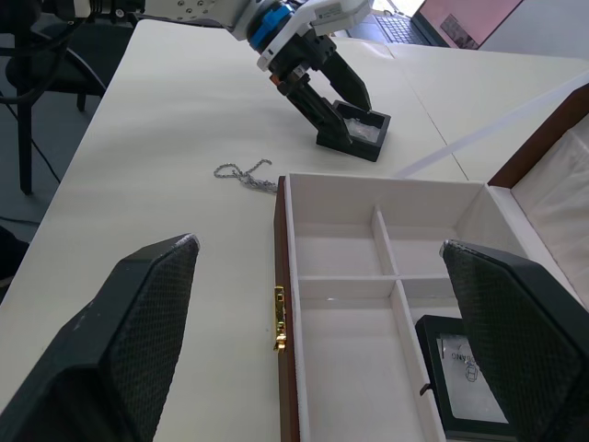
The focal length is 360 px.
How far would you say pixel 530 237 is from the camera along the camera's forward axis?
260 millimetres

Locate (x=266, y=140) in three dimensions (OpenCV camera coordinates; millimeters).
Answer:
(-29, -82, 380)

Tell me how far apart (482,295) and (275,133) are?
0.33 m

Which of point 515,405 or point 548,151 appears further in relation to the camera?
point 548,151

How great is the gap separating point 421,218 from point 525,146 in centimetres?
9.4

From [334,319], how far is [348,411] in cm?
5.8

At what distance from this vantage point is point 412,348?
22.4 centimetres

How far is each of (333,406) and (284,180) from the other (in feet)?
0.50

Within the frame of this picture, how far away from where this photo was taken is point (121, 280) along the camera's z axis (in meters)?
0.07

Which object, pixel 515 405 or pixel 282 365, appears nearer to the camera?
pixel 515 405

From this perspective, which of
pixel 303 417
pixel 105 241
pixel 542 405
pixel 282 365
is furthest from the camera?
pixel 105 241

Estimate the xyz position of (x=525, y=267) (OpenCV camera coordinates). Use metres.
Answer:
(0.048, 0.010, 0.074)

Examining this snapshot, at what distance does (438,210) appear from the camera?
304mm

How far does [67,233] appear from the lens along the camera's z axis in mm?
276

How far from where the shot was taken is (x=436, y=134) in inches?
17.09

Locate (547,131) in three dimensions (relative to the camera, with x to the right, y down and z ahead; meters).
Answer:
(0.183, -0.063, 0.257)

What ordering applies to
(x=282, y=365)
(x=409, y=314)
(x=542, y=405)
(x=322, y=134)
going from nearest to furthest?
(x=542, y=405) < (x=282, y=365) < (x=409, y=314) < (x=322, y=134)

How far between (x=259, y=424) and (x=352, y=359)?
2.70 inches

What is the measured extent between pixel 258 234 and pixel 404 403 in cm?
16.0

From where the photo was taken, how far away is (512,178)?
0.29 metres

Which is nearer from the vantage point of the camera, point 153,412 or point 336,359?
point 153,412

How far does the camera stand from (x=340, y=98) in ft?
1.51

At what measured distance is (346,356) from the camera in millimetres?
233
